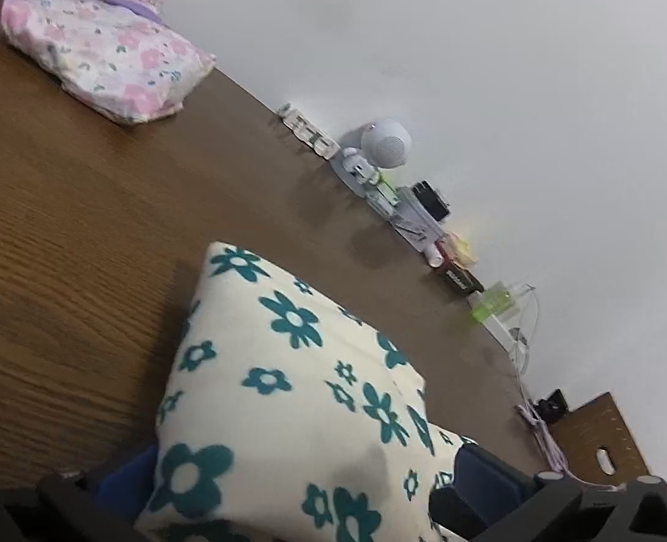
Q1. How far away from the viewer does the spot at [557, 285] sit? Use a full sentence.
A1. The depth of the spot at [557, 285] is 110.3 cm.

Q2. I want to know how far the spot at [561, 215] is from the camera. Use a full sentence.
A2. From where the picture was taken, the spot at [561, 215] is about 95.0 cm away.

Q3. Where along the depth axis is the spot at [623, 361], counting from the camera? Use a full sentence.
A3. The distance from the camera to the spot at [623, 361] is 142.3 cm.

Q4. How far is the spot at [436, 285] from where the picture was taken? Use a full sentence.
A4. From the lens, the spot at [436, 285] is about 77.2 cm away.

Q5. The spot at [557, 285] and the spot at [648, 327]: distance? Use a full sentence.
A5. Measured in 3D, the distance from the spot at [557, 285] to the spot at [648, 327] is 61.7 cm.

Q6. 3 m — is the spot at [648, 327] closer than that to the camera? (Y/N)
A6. Y.

